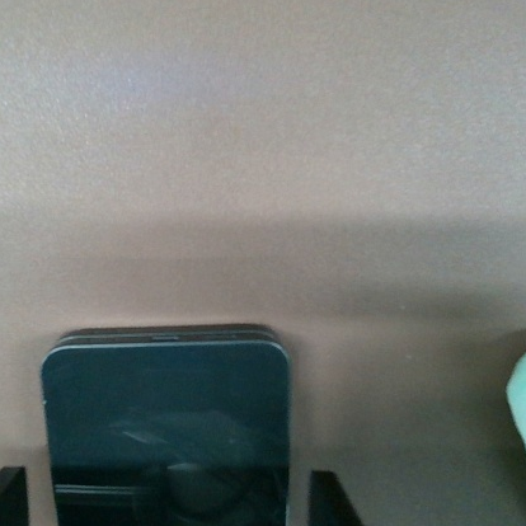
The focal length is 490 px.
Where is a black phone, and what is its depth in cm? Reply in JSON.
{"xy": [168, 430], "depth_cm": 14.5}
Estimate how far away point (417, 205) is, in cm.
14.4
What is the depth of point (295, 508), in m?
0.165
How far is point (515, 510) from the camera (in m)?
0.166
